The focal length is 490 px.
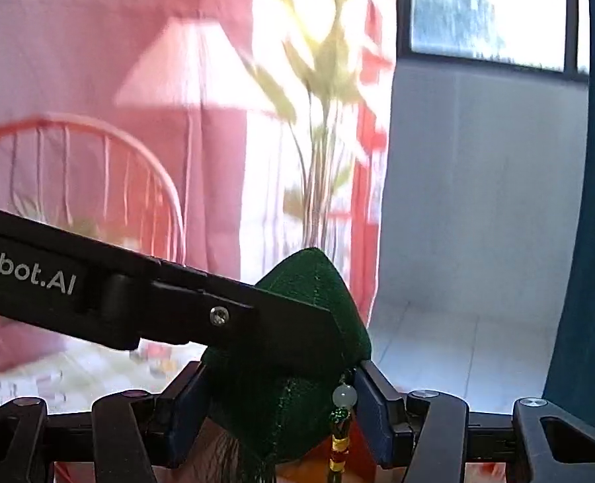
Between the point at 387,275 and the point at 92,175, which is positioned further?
the point at 387,275

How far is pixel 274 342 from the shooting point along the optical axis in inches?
4.94

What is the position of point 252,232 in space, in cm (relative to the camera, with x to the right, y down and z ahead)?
(-7.2, -1.5, 80.0)

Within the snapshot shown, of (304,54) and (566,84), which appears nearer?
(304,54)

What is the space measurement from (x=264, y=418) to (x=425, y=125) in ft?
6.20

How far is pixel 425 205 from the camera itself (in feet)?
6.38

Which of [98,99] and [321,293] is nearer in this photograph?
[321,293]

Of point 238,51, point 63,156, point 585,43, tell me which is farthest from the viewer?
point 585,43

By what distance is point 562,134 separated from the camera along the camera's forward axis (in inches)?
64.30

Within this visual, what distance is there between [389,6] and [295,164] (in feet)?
1.30

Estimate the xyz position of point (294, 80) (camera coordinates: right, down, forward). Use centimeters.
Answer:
(-0.4, -26.2, 77.7)

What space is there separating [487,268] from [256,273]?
1333 mm

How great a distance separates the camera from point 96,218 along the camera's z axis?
59.2 cm

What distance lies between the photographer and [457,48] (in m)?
1.83

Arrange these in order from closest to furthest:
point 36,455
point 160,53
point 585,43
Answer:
point 36,455, point 160,53, point 585,43

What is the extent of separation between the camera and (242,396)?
13.3 centimetres

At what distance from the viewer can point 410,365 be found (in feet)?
5.15

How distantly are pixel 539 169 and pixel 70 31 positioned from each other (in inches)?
66.34

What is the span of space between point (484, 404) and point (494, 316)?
61.8 centimetres

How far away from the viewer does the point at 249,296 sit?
0.390ft

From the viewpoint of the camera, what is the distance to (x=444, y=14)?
1823 mm

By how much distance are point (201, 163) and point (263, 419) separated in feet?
1.95

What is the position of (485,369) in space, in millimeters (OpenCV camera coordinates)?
(634, 425, 1541)
